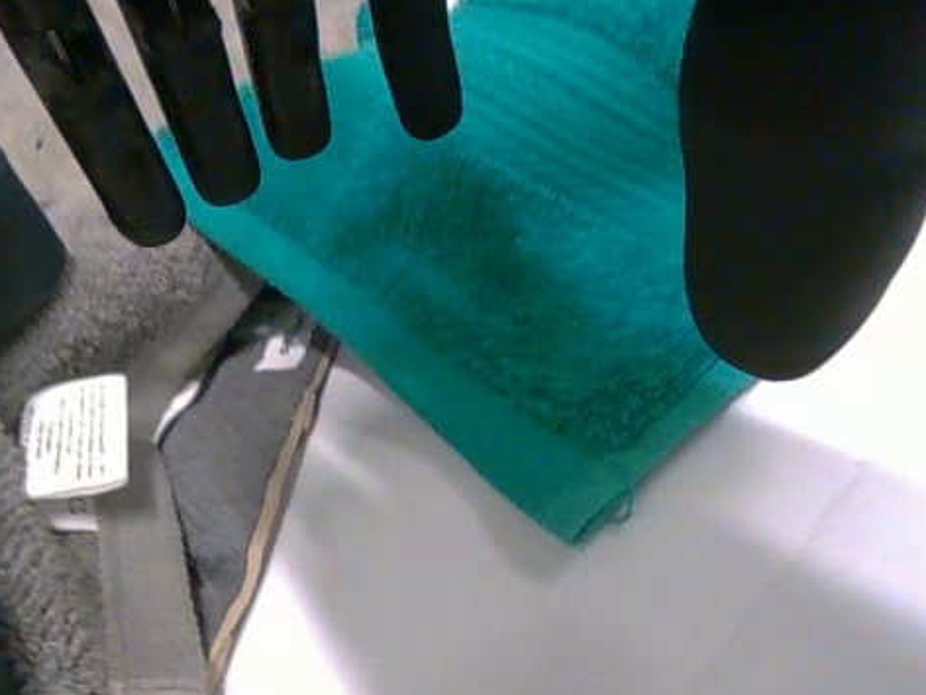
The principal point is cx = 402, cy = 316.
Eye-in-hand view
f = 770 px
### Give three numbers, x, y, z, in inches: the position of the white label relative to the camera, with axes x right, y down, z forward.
[-3.2, 1.2, 7.6]

